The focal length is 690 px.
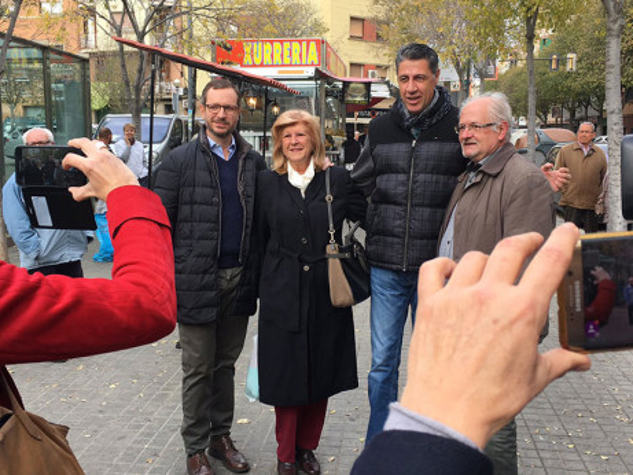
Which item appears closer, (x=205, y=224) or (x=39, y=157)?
(x=39, y=157)

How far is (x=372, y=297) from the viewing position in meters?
4.08

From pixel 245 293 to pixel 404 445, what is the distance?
334 cm

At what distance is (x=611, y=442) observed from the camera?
4338 millimetres

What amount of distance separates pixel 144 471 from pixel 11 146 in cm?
868

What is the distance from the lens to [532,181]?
130 inches

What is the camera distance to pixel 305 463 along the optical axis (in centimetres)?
394

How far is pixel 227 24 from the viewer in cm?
1726

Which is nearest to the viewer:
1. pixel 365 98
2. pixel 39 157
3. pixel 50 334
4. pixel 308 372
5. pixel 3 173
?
pixel 50 334

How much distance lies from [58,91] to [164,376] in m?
8.96

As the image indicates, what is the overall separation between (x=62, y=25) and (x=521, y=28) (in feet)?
46.6

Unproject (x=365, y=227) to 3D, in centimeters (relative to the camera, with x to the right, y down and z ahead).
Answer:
(29, -6, 412)

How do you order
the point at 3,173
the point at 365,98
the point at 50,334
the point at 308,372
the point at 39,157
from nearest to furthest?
the point at 50,334 → the point at 39,157 → the point at 308,372 → the point at 3,173 → the point at 365,98

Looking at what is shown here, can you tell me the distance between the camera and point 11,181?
5212 mm

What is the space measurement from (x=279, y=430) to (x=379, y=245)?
1.19m

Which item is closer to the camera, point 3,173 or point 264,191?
point 264,191

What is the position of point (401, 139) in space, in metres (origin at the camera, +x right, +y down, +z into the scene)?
(0.48, -0.56, 3.92)

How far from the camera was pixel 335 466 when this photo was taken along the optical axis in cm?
405

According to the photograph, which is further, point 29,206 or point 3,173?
point 3,173

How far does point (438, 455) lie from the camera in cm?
71

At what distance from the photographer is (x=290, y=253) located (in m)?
3.89

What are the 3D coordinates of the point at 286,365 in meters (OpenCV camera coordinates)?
(-0.17, 0.71, 3.83)

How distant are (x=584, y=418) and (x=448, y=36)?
2860 centimetres
